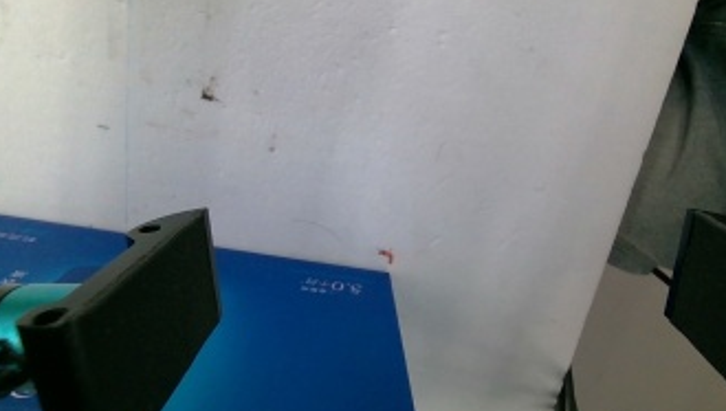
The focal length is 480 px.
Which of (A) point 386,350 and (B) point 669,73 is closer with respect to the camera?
(A) point 386,350

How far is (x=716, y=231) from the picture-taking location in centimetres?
8.1

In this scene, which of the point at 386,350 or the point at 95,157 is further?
the point at 95,157

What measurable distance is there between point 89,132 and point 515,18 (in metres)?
0.236

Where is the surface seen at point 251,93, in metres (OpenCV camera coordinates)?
(-0.059, -0.060, 0.261)

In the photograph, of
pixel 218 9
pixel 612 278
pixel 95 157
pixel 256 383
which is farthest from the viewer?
pixel 612 278

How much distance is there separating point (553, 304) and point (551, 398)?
8.0 centimetres

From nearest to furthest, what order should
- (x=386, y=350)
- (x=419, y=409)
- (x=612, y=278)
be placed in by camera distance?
(x=386, y=350) < (x=419, y=409) < (x=612, y=278)

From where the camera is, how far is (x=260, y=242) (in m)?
0.288

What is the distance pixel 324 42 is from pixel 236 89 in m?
0.053

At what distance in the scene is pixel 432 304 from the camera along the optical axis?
1.005ft

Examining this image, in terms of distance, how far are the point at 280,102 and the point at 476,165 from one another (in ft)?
0.382

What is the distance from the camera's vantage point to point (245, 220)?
28.4cm

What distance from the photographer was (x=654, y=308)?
41.12 inches

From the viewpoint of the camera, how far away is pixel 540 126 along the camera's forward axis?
0.891 feet

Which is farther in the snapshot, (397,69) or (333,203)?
(333,203)

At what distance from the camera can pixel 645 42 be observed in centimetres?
25.8

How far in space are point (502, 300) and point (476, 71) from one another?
14.7 cm

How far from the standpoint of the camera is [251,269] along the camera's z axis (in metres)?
0.268

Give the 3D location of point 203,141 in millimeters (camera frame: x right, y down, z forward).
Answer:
(-86, -35, 268)

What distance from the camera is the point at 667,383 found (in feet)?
3.664

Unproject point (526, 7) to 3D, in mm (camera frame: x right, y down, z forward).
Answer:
(88, -106, 251)

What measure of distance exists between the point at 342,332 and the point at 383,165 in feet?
0.327
